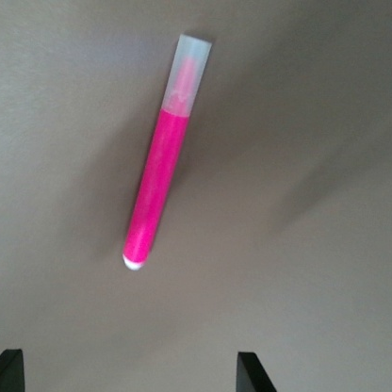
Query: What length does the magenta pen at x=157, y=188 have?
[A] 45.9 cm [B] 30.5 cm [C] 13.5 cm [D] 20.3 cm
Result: [C]
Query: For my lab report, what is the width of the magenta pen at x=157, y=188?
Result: 1.7 cm.
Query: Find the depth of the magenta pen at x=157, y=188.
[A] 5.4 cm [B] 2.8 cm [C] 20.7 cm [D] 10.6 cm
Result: [C]
